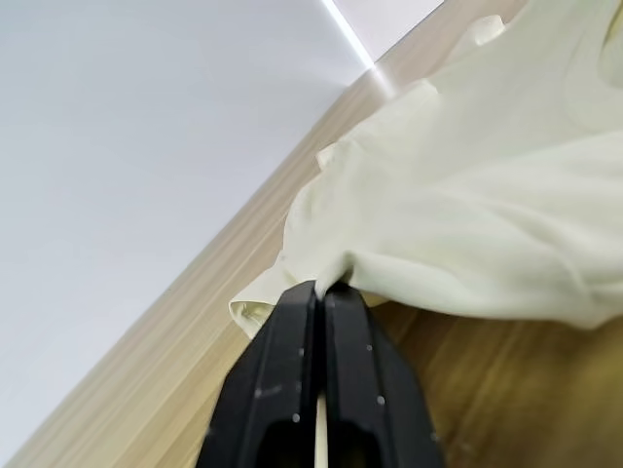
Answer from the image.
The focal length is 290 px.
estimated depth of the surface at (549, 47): 8in
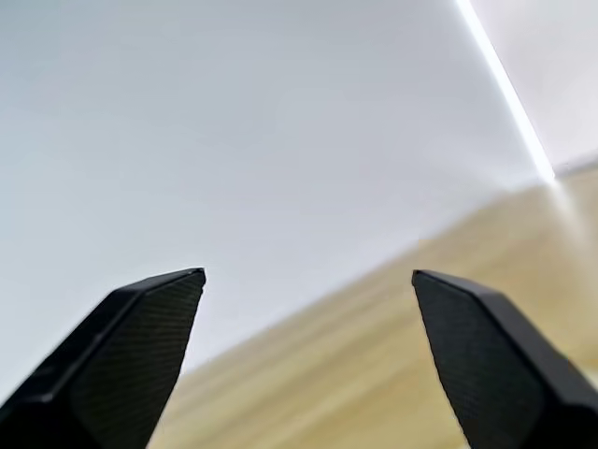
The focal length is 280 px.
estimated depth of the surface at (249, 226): 23in
